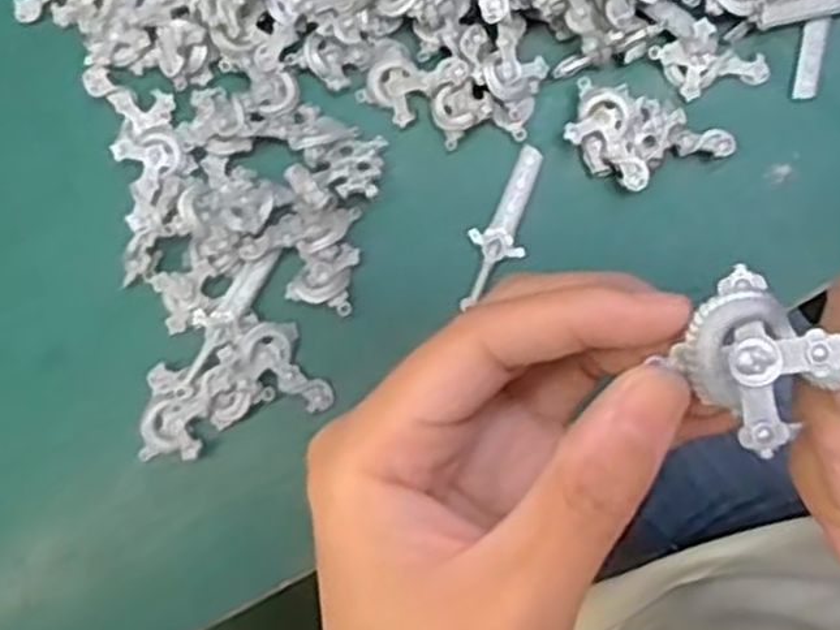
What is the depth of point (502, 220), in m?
0.419
